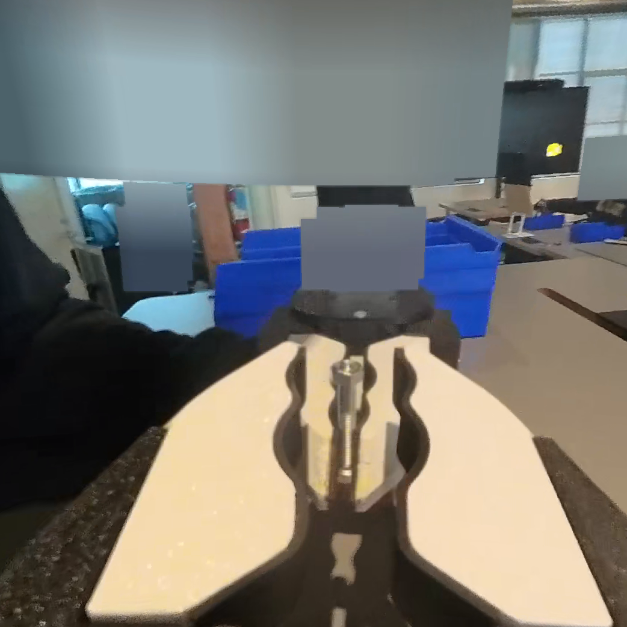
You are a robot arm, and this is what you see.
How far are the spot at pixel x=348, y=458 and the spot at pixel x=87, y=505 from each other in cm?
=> 9.2 cm.
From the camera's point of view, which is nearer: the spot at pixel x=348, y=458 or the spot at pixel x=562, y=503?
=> The spot at pixel x=562, y=503.
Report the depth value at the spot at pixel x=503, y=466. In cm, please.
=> 7.9 cm.
